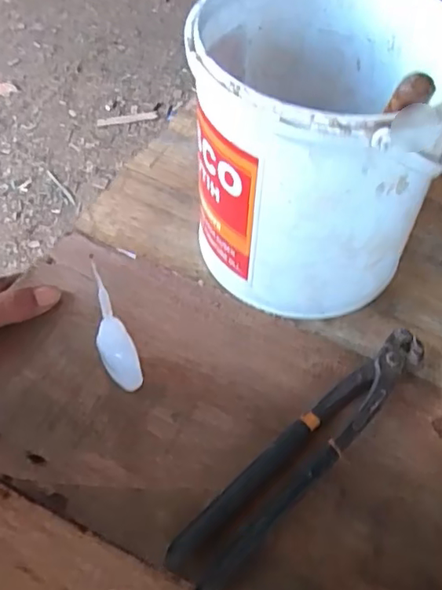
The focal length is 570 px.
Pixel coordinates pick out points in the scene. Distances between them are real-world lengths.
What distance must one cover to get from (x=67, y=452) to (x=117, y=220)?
20.2 cm

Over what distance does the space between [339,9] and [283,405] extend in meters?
0.290

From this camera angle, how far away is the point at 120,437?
15.28 inches

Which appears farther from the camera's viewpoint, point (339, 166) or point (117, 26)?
point (117, 26)

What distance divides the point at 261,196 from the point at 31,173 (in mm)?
1562

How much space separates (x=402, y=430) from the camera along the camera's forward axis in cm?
38.8

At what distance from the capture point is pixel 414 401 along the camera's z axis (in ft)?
1.315

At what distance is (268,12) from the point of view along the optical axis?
39.7 centimetres

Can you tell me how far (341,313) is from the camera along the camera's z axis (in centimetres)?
44.3

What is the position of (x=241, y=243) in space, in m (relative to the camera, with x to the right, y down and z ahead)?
(0.015, -0.037, 0.402)

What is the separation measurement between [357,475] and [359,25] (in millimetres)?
320

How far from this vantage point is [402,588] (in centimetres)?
33.3

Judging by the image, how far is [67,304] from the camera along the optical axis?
44.7 centimetres

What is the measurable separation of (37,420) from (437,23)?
38.7cm

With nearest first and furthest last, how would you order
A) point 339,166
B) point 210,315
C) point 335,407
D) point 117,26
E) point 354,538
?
point 339,166
point 354,538
point 335,407
point 210,315
point 117,26

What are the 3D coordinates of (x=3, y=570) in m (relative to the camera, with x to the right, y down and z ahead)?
(-0.124, 0.158, 0.349)

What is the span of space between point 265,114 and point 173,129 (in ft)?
0.940

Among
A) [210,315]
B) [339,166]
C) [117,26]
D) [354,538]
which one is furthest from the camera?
[117,26]

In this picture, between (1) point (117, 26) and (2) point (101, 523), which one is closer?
(2) point (101, 523)

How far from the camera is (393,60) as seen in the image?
1.371 feet

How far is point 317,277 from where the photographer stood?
399 millimetres

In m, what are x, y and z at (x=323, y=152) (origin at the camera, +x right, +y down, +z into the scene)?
(0.057, -0.078, 0.303)

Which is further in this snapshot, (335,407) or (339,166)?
(335,407)
